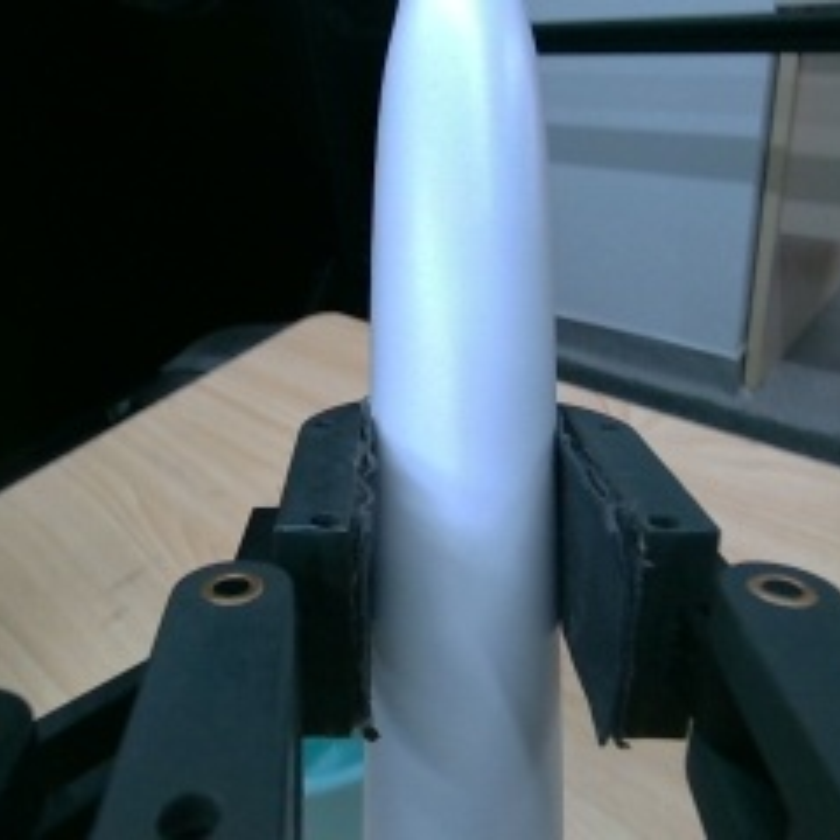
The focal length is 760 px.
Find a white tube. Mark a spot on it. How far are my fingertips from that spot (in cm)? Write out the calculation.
Where the fingertips would meet: at (453, 478), depth: about 11.2 cm
White tube: at (463, 754), depth: about 8.9 cm
Ahead = object depth - fingertip depth = 8.9 - 11.2 = -2.3 cm
Right of the fingertips: about -0.1 cm
Down from the fingertips: about 3.1 cm
Total distance = sqrt(ahead^2 + right^2 + down^2) = sqrt((-2.3)^2 + (-0.1)^2 + 3.1^2) = 3.9 cm
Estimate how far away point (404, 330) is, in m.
0.097
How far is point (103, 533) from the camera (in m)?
0.446
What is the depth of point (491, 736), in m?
0.090
